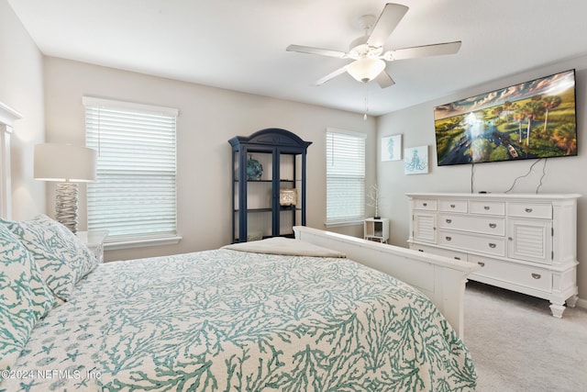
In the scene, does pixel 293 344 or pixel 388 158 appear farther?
pixel 388 158

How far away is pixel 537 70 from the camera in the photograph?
294cm

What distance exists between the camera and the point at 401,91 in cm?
361

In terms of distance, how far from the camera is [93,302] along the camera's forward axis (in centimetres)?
119

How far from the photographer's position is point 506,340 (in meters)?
2.15

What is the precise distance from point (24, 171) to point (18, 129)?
0.33 m

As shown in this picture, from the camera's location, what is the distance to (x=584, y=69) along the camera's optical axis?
266 cm

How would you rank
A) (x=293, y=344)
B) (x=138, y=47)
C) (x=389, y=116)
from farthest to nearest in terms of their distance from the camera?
(x=389, y=116)
(x=138, y=47)
(x=293, y=344)

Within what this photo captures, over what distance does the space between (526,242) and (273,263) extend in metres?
2.65

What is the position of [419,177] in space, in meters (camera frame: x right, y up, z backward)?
(1.99, 0.29, -4.23)

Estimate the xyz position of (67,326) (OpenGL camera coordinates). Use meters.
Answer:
(-0.82, -0.47, -0.98)

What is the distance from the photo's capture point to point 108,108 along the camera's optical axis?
290 cm

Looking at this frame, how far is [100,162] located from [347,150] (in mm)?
3527

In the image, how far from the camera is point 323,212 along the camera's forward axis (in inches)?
173

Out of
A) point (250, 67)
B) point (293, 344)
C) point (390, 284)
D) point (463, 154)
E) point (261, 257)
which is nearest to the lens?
point (293, 344)

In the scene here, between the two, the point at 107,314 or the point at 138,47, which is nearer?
the point at 107,314

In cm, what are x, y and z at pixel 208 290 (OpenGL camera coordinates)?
(-42, -47, -134)

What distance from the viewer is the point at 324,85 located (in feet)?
11.2

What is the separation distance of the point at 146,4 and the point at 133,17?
0.23 metres

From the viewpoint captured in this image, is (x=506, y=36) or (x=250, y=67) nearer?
(x=506, y=36)

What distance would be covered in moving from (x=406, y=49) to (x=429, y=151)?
253 centimetres

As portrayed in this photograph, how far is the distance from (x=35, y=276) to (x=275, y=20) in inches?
85.2

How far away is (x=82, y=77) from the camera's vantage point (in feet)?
9.09
